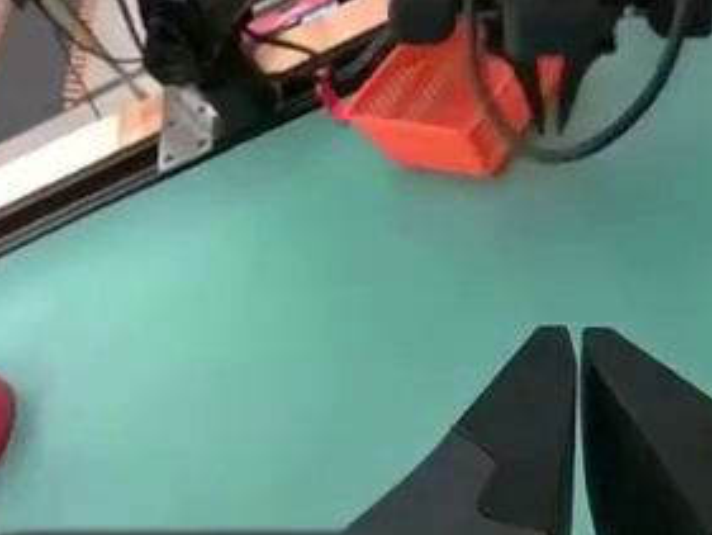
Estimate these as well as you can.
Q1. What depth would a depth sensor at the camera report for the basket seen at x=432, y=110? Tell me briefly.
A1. 571 mm from the camera.

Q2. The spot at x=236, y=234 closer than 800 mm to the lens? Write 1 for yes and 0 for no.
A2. 1

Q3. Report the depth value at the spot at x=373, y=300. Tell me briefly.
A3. Looks like 530 mm.

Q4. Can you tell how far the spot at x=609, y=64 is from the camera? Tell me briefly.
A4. 575 mm from the camera.

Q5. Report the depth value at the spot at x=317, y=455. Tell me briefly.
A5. I'd estimate 472 mm.

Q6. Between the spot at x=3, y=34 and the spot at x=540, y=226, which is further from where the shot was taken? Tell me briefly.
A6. The spot at x=3, y=34, I'd say.

